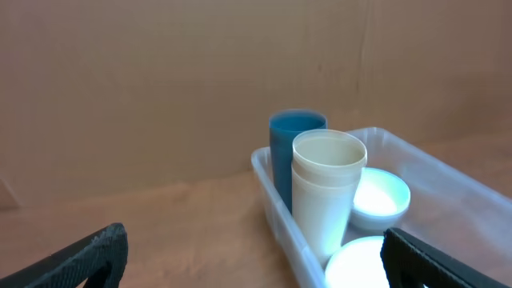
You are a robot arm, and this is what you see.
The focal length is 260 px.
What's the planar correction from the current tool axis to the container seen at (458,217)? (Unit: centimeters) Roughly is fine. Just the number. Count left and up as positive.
(-31, -20)

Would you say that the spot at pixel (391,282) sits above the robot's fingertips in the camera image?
no

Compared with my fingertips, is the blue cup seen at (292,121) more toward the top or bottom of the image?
top

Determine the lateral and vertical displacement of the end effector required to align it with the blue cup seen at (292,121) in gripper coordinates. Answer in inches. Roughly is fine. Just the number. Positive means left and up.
(-2, -3)

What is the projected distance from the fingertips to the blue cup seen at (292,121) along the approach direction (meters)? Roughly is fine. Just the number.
0.33

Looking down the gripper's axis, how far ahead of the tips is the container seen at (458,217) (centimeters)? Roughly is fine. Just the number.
24

